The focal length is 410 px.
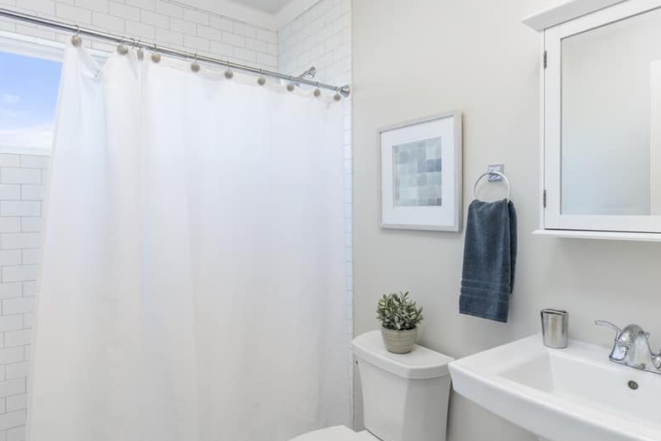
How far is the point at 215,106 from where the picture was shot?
1853mm

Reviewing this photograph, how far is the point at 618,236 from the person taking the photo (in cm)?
109

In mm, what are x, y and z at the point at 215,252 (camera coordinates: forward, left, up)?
(1864, 517, -141)

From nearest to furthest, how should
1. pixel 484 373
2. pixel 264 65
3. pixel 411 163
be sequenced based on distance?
1. pixel 484 373
2. pixel 411 163
3. pixel 264 65

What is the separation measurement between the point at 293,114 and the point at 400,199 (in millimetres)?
696

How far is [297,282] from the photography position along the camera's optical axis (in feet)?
6.90

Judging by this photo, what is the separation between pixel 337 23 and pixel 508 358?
1.93 m

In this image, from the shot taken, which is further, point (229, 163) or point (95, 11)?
point (95, 11)

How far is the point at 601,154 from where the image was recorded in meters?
1.17

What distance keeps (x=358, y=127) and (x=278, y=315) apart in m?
1.07

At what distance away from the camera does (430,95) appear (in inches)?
69.7

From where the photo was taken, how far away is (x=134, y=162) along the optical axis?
1.63 metres

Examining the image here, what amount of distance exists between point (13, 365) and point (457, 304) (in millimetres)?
2156

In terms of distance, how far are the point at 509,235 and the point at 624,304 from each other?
38cm

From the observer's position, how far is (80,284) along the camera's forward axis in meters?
1.56

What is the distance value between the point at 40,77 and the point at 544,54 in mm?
2415

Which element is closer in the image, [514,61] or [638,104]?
[638,104]

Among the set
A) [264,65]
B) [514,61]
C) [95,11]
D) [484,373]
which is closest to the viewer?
[484,373]

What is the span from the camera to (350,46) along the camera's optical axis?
7.29 feet

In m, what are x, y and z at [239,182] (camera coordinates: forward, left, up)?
(1.92, 0.42, 0.18)

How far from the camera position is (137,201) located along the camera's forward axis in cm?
163

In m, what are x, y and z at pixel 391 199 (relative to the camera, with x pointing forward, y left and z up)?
(1.96, -0.30, 0.10)

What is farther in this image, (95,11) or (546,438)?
(95,11)
